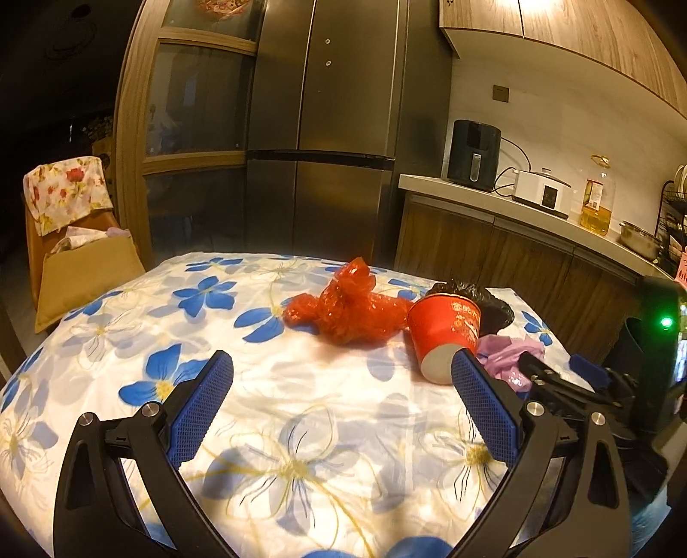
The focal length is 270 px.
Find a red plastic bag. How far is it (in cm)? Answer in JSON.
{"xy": [347, 312], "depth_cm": 24.4}
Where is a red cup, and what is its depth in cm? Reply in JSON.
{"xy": [442, 322], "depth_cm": 23.3}
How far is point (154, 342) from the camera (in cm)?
21.4
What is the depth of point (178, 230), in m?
1.008
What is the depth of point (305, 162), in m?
0.891
